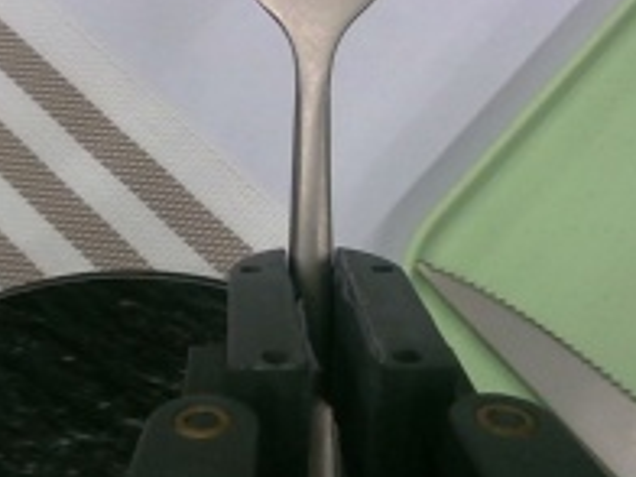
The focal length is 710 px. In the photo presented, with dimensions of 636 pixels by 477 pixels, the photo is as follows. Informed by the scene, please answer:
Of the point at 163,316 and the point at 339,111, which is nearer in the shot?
the point at 163,316

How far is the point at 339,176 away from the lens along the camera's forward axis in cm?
20.7

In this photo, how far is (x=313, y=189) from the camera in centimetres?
9.9

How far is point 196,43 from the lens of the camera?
21.4cm

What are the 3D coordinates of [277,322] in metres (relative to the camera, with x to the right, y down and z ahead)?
(-0.005, 0.010, 0.082)

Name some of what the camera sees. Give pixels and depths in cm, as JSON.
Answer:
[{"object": "steel fork", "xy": [313, 66], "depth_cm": 10.0}, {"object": "steel knife", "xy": [582, 397], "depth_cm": 19.4}]

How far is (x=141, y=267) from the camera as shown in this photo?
19.7cm

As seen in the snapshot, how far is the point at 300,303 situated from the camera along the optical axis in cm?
8.8

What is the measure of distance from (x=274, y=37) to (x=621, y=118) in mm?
104

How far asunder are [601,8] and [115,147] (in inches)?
5.95

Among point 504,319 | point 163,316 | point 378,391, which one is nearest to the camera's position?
point 378,391

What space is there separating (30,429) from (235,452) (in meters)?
0.136

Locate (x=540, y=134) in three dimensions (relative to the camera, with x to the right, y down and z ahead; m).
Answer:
(0.063, -0.030, 0.210)

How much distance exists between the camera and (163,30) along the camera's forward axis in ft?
0.703

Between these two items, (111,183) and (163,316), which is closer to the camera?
(163,316)

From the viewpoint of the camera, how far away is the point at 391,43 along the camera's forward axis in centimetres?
21.7

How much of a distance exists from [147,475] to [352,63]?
174 millimetres

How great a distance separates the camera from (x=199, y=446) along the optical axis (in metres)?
0.063
